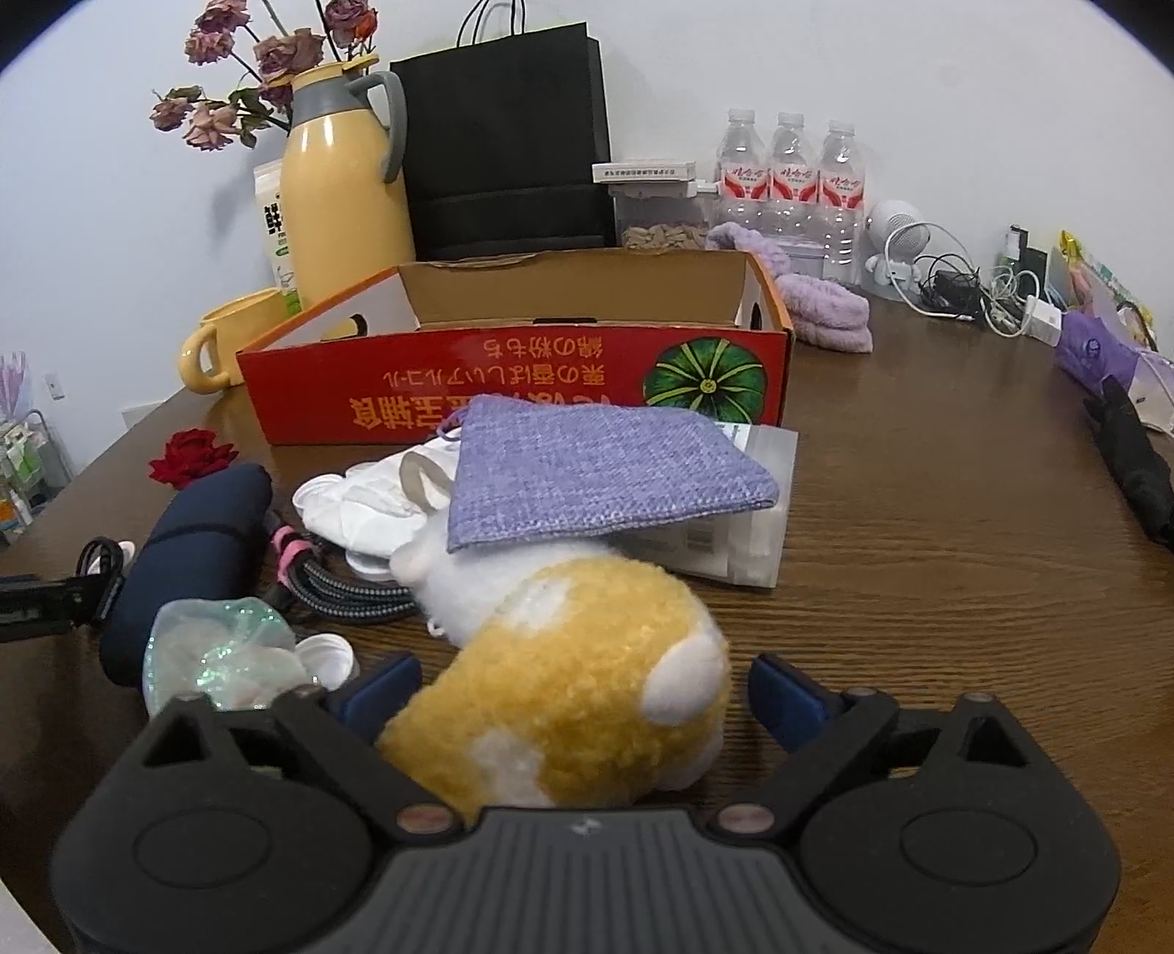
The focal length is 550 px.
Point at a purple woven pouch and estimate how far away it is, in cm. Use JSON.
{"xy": [602, 470], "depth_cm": 17.6}
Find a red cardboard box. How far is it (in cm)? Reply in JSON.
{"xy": [514, 390], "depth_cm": 27.6}
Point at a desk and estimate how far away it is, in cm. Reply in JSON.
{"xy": [918, 551], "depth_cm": 21.5}
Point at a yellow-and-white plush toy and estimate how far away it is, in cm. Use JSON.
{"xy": [566, 661], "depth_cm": 11.5}
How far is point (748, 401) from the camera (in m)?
0.26
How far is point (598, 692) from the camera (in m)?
0.11
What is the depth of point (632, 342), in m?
0.25
